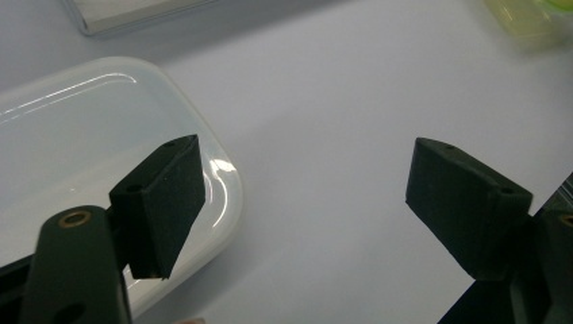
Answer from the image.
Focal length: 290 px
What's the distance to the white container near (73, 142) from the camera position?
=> 7.3 inches.
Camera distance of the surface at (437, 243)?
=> 8.8 inches.
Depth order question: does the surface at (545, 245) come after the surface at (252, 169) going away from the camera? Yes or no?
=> No.
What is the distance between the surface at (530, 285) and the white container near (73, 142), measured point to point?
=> 9.0 inches.
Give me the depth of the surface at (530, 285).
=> 2.6 inches.
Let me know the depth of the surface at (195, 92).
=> 8.7 inches.
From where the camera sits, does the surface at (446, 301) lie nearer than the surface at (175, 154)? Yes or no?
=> No.
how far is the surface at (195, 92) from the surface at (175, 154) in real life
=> 5.7 inches.
